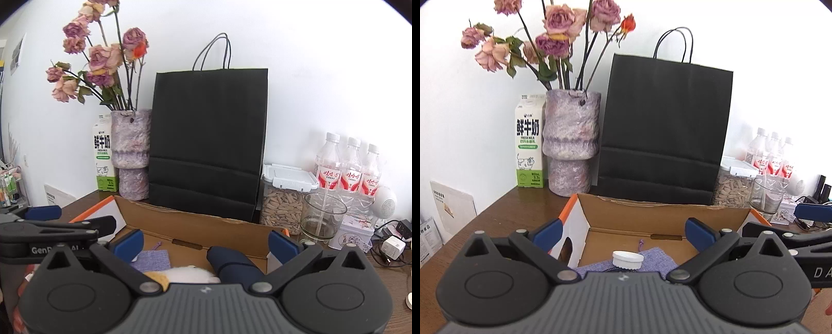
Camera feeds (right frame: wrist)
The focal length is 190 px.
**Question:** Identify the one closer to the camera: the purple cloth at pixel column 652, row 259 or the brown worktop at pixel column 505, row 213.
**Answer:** Between the purple cloth at pixel column 652, row 259 and the brown worktop at pixel column 505, row 213, the lens is nearest to the purple cloth.

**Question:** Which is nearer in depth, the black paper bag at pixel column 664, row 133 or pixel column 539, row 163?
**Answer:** Of the black paper bag at pixel column 664, row 133 and pixel column 539, row 163, the camera is closer to the black paper bag at pixel column 664, row 133.

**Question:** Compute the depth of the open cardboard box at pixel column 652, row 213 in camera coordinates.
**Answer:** From the lens, the open cardboard box at pixel column 652, row 213 is about 31.5 cm away.

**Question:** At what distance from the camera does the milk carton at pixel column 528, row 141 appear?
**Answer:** The range from the camera to the milk carton at pixel column 528, row 141 is 42.1 cm.

